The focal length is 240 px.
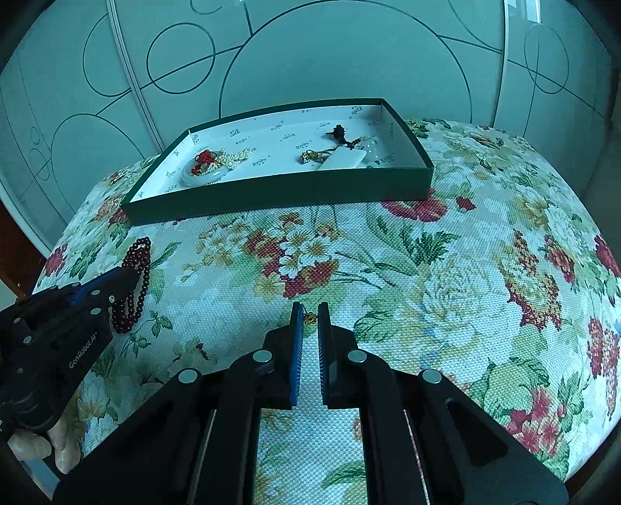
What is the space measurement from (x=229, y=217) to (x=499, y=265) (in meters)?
0.241

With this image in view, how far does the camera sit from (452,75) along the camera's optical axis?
0.288m

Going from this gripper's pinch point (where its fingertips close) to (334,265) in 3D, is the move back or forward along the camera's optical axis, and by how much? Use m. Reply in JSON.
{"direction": "forward", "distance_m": 0.039}

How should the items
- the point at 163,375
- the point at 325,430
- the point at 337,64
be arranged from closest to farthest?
1. the point at 325,430
2. the point at 163,375
3. the point at 337,64

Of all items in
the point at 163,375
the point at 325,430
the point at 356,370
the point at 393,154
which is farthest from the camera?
the point at 393,154

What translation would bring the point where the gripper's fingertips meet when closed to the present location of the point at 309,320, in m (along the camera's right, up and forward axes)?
(-0.002, -0.007, 0.016)

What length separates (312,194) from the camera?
20.1cm

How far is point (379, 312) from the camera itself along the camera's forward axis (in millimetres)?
141

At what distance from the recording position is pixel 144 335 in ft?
0.484

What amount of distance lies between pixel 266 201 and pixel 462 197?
0.622ft

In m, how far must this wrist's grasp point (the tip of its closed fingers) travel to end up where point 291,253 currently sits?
0.064

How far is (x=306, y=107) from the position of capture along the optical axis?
32.0cm

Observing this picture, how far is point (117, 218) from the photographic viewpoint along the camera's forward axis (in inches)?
10.40

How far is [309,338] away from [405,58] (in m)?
0.435

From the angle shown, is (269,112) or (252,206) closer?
(252,206)

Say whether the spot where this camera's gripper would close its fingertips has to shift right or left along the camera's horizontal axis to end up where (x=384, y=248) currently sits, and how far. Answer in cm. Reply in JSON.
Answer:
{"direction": "right", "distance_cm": 5.4}

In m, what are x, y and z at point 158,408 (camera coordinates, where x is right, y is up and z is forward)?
(-0.046, -0.047, 0.049)

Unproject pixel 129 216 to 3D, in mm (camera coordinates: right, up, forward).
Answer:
(-216, 41, 224)

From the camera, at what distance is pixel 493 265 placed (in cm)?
14.7

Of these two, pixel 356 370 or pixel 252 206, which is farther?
pixel 252 206

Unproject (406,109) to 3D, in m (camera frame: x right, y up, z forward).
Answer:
(0.175, 0.258, 0.359)

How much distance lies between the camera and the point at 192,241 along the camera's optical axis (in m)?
0.205

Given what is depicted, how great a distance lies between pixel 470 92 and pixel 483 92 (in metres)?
0.034

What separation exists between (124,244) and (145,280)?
0.358 feet

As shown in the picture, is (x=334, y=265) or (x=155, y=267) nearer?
(x=334, y=265)

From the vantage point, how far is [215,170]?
10.08 inches

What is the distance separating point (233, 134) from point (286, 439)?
40.7cm
